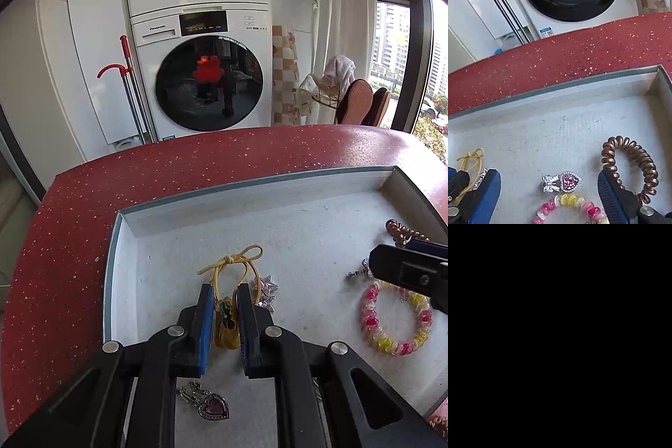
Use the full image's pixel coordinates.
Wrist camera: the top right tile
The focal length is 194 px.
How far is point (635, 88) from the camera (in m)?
0.173
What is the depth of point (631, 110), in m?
0.174
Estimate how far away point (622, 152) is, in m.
0.155
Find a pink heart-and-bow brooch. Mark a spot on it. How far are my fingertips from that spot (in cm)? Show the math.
Where the fingertips would meet: at (549, 177), depth ≈ 12.9 cm
Pink heart-and-bow brooch: at (563, 182), depth ≈ 15.2 cm
Ahead = object depth − fingertip depth = 15.2 − 12.9 = 2.3 cm
Right of the fingertips ≈ 1.1 cm
Down from the fingertips ≈ 1.1 cm
Distance = √(ahead² + right² + down²) = √(2.3² + 1.1² + 1.1²) = 2.8 cm
